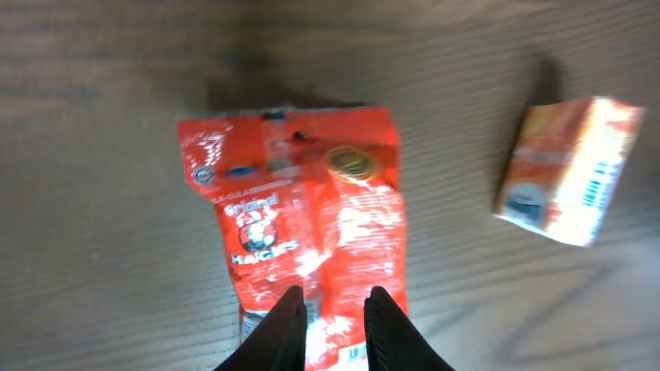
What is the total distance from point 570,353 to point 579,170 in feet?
0.53

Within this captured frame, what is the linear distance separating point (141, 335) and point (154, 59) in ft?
0.53

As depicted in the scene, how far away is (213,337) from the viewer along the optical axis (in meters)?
0.20

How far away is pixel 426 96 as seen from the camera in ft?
0.66

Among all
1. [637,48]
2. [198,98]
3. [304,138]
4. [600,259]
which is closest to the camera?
[304,138]

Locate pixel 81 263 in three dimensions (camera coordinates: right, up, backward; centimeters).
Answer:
(-14.3, -4.4, -18.9)

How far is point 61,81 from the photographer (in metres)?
0.17

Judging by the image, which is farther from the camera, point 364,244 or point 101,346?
point 101,346

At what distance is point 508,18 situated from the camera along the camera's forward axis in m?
0.20

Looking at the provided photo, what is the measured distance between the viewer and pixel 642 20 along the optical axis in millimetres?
212

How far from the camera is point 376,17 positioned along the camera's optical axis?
190mm

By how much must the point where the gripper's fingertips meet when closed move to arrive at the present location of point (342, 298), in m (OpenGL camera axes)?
(0.006, -0.022, -0.070)

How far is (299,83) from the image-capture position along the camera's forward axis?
7.48 inches

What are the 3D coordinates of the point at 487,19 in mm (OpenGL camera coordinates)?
(92, 100, -198)

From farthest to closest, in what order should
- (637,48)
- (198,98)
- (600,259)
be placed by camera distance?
(600,259)
(637,48)
(198,98)

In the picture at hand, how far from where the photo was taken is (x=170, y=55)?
0.587 ft

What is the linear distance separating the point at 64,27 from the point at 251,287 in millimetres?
163

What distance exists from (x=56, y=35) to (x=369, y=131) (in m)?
0.17

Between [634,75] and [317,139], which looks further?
[634,75]

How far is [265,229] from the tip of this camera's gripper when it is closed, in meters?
0.06

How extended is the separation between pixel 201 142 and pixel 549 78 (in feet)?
0.69

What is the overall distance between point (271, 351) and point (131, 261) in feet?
0.55

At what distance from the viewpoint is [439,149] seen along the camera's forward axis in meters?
0.21

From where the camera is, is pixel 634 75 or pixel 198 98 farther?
pixel 634 75

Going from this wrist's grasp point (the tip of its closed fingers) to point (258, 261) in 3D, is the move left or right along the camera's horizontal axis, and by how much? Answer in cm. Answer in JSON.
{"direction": "left", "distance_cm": 3.2}

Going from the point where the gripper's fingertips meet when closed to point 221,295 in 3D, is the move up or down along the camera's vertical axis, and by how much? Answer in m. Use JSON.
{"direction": "down", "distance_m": 0.032}

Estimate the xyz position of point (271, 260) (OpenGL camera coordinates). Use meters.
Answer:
(-0.028, -0.033, -0.151)
